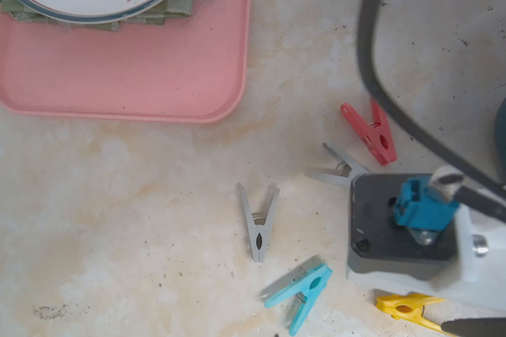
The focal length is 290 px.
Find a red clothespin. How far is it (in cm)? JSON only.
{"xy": [373, 133], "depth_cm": 22.1}
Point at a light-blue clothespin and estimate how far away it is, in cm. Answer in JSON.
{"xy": [310, 283], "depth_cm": 21.4}
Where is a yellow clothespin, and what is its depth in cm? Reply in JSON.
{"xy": [399, 306], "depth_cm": 21.4}
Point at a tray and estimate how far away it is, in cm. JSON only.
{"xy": [170, 71], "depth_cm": 24.6}
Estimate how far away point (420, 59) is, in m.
0.232
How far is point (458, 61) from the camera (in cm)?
22.9
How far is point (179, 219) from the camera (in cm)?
23.7
